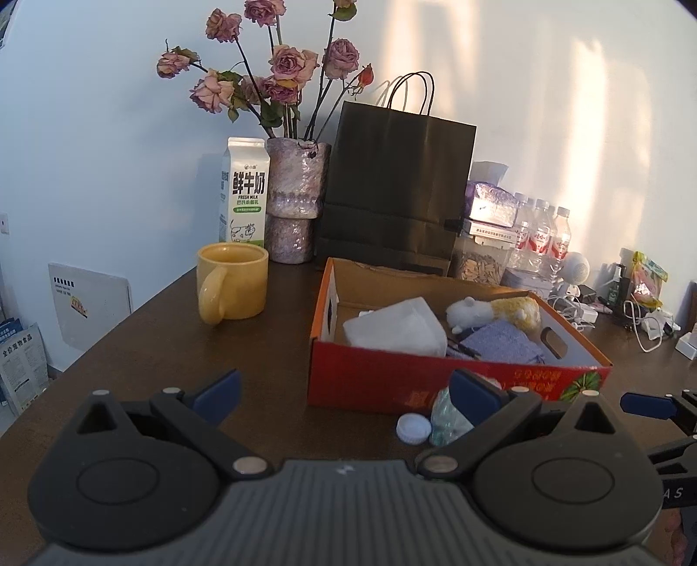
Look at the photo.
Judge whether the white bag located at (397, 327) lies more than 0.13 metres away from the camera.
Yes.
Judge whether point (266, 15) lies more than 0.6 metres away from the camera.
No.
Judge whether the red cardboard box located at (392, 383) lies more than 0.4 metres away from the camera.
No.
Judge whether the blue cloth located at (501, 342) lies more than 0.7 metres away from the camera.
No.
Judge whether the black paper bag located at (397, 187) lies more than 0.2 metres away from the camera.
Yes.
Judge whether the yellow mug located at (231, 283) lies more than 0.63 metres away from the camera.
No.
